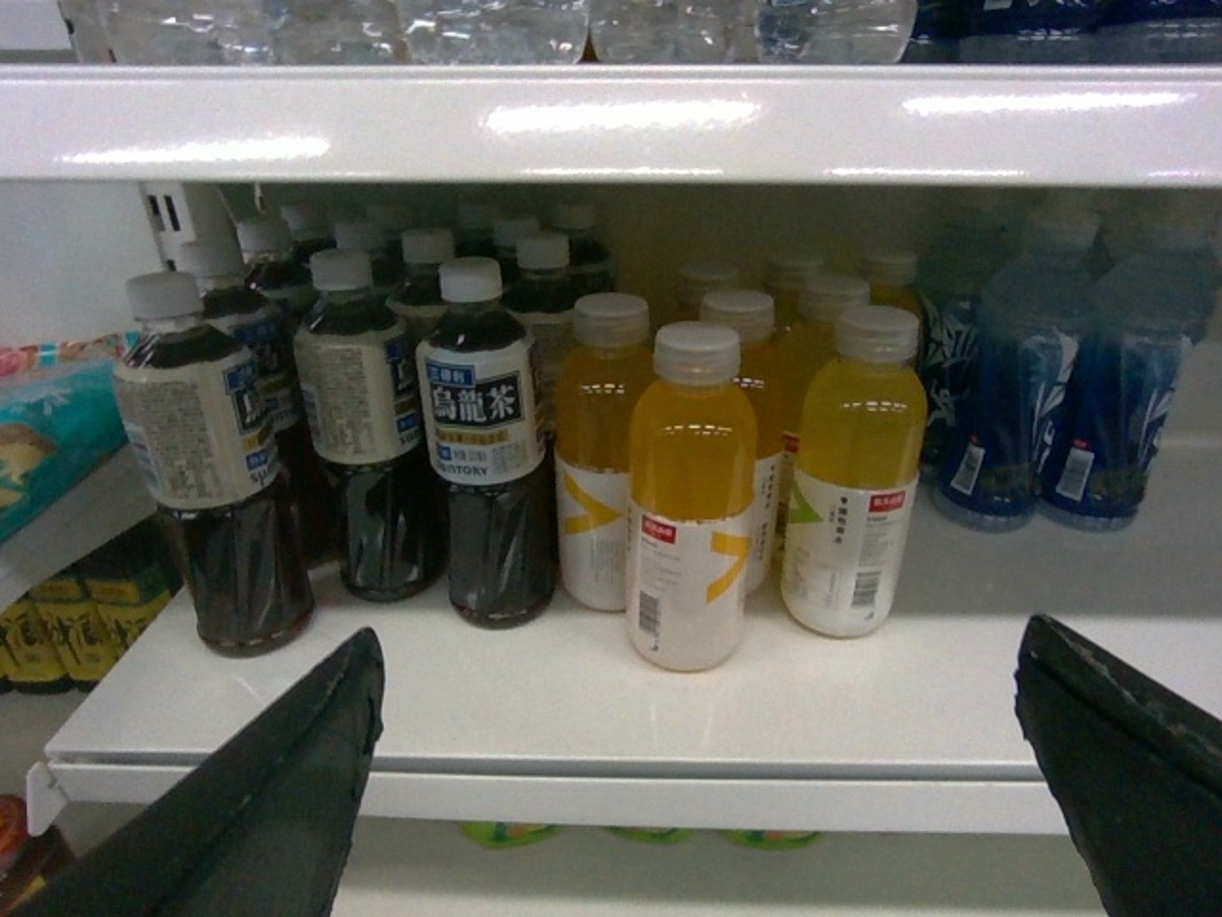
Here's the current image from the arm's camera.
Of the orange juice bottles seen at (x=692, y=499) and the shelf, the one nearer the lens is the shelf.
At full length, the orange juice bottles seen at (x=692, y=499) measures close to 7.3 inches.
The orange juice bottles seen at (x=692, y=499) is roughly 2.4 inches across.
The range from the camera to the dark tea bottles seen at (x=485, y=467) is 15.6 inches.
